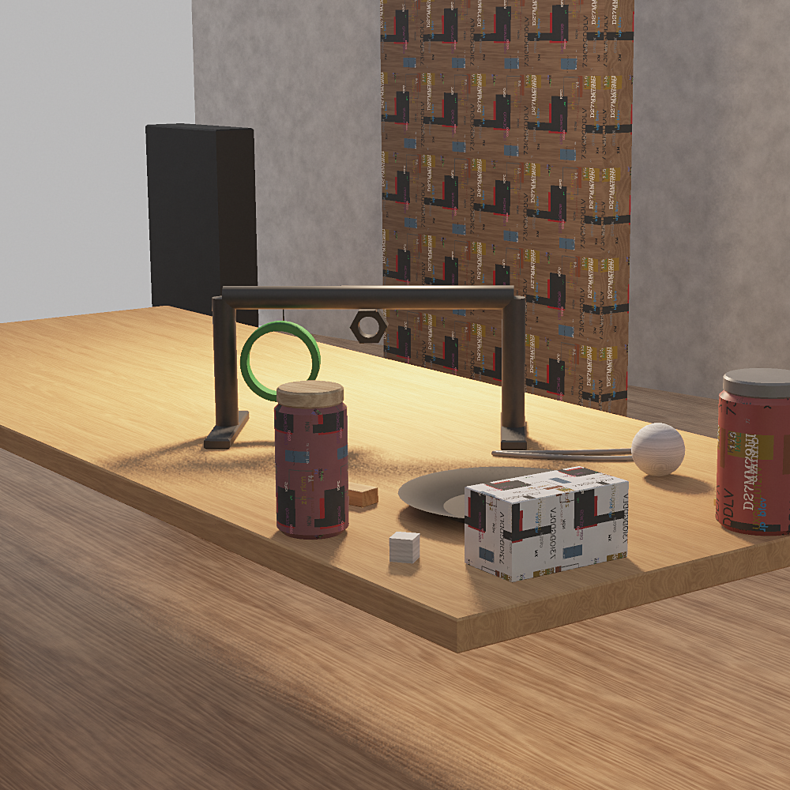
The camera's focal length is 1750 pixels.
Question: depth of the spot at pixel [289, 390]
Use feet. Roughly is fine. Use a full sentence.
Answer: The spot at pixel [289, 390] has a depth from the camera of 5ft.

Question: Is the ball seen at [658, 449] less than 4ft out from the lens? (yes/no)
Answer: No.

Question: Find the real distance, not the image one, between the nut seen at [366, 337] and the spot at pixel [761, 460]. Use feet. Roughly is fine. Use a full sentence.
Answer: A string stretched from the nut seen at [366, 337] to the spot at pixel [761, 460] would measure 2ft.

